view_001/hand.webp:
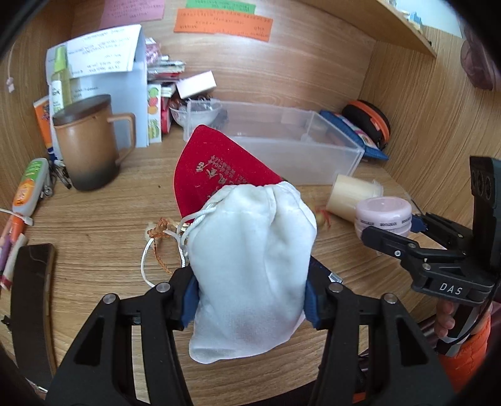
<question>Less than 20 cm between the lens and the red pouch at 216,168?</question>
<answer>yes</answer>
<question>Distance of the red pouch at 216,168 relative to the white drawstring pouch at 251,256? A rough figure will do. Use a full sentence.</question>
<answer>The actual distance between the white drawstring pouch at 251,256 and the red pouch at 216,168 is close to 6 cm.</answer>
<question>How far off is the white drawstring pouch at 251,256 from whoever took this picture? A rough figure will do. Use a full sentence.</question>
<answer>The distance between the lens and the white drawstring pouch at 251,256 is 8 cm.</answer>
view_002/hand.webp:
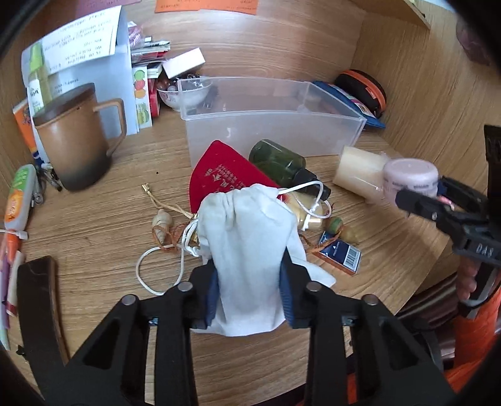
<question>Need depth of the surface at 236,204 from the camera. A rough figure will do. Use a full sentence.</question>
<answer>The camera sees the surface at 236,204 at a depth of 10 cm.</answer>
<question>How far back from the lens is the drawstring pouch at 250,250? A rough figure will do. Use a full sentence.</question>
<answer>The estimated depth of the drawstring pouch at 250,250 from the camera is 10 cm.</answer>
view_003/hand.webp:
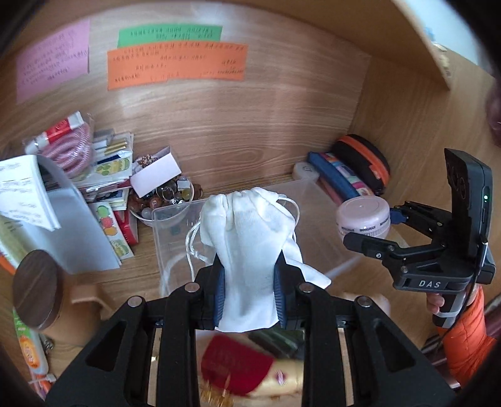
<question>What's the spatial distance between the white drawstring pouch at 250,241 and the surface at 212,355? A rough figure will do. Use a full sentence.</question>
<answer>Going straight from the white drawstring pouch at 250,241 to the surface at 212,355 covers 16 cm.</answer>
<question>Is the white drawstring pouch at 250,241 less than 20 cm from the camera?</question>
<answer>yes</answer>
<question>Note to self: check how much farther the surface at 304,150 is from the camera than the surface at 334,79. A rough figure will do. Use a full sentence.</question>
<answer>Along the optical axis, the surface at 304,150 is offset behind the surface at 334,79 by 11 cm.</answer>
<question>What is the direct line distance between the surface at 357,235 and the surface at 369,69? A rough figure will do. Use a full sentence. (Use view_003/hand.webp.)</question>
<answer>The distance of the surface at 357,235 from the surface at 369,69 is about 43 cm.</answer>
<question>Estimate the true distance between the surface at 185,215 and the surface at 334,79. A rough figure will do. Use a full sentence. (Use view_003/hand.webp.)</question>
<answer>Measured in 3D, the distance from the surface at 185,215 to the surface at 334,79 is 40 cm.</answer>
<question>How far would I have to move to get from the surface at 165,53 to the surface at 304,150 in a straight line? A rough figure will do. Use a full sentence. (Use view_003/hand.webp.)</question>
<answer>The 3D distance between the surface at 165,53 and the surface at 304,150 comes to 36 cm.</answer>
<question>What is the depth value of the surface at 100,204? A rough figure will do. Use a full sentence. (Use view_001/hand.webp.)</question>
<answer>Looking through the camera, the surface at 100,204 is about 19 cm away.</answer>
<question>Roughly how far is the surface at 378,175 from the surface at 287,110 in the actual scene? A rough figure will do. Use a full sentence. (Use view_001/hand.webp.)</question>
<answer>The surface at 378,175 and the surface at 287,110 are 26 cm apart.</answer>
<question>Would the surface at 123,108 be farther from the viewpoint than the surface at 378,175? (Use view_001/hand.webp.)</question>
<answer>no</answer>
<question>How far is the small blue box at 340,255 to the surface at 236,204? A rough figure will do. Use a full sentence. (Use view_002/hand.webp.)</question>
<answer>A straight line from the small blue box at 340,255 to the surface at 236,204 would be 12 cm long.</answer>
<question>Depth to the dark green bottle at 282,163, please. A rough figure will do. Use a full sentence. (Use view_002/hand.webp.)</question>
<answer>The distance from the camera to the dark green bottle at 282,163 is 19 cm.</answer>
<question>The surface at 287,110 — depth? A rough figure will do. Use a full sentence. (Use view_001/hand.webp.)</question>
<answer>The picture puts the surface at 287,110 at a depth of 34 cm.</answer>
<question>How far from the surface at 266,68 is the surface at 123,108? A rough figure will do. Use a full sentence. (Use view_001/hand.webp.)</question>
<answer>The actual distance between the surface at 123,108 and the surface at 266,68 is close to 32 cm.</answer>
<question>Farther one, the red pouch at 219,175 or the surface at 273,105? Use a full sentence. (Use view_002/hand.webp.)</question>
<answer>Between the surface at 273,105 and the red pouch at 219,175, the one that lies farther from the camera is the surface at 273,105.</answer>
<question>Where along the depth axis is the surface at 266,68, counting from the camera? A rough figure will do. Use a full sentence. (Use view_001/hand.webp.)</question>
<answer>From the look of it, the surface at 266,68 is 37 cm from the camera.</answer>
